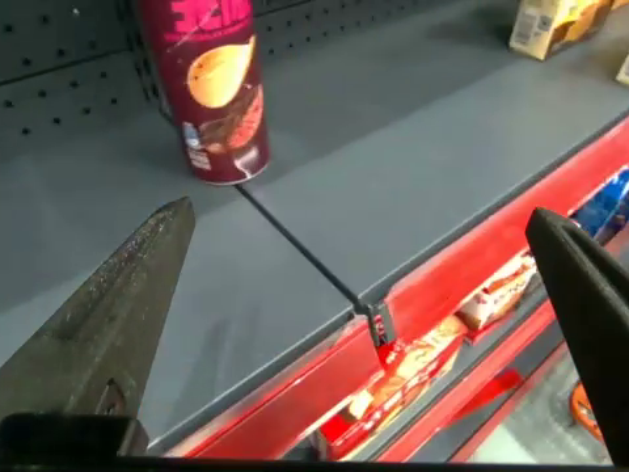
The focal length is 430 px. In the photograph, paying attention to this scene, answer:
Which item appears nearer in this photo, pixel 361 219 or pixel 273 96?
pixel 361 219

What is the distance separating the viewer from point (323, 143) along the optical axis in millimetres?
348

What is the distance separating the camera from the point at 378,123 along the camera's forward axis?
367 millimetres

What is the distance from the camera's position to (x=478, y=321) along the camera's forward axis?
1.949 ft

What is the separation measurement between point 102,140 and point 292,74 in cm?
18.6

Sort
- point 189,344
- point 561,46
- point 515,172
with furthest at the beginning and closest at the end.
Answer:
point 561,46 → point 515,172 → point 189,344

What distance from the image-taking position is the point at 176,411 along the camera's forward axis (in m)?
0.204

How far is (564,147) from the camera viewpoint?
346 mm

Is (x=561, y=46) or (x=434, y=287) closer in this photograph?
(x=434, y=287)

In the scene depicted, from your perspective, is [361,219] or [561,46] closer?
[361,219]

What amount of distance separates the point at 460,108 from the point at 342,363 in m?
0.263

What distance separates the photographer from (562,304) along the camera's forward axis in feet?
0.337

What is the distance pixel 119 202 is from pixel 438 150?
0.244 m

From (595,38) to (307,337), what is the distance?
0.502 m

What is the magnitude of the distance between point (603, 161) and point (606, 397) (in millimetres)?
340

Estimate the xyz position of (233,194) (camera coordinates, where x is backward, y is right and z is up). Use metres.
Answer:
(-0.306, -0.057, 0.029)

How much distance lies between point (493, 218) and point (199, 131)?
0.683 feet

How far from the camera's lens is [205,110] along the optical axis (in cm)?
27.4

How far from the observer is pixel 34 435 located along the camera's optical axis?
0.206 ft

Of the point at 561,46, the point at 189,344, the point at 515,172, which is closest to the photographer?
the point at 189,344

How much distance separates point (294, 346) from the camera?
0.228 meters

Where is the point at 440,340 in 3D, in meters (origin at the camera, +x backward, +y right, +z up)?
(-0.530, 0.158, -0.131)

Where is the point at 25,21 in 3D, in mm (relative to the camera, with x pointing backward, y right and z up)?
(-318, -213, 158)
